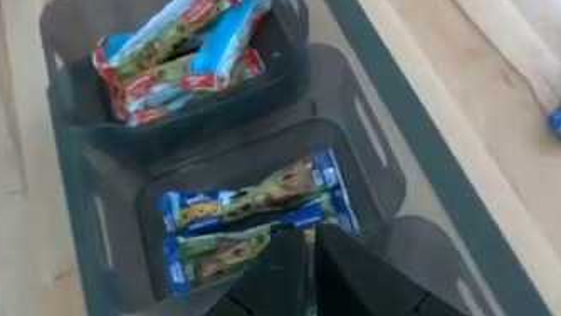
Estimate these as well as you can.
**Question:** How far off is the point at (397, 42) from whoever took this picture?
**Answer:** It's roughly 0.465 metres from the lens.

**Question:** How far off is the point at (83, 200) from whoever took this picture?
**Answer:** It's roughly 0.442 metres from the lens.

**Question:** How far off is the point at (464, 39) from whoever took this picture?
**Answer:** It's roughly 0.455 metres from the lens.

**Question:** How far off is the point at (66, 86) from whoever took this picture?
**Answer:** It's roughly 0.441 metres from the lens.

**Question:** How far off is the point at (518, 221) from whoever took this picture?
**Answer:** It's roughly 0.380 metres from the lens.

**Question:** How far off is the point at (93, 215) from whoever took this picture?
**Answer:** It's roughly 0.434 metres from the lens.

